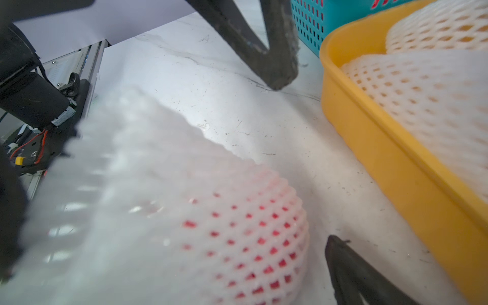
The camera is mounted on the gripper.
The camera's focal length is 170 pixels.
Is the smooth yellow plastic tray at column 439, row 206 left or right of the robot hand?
right
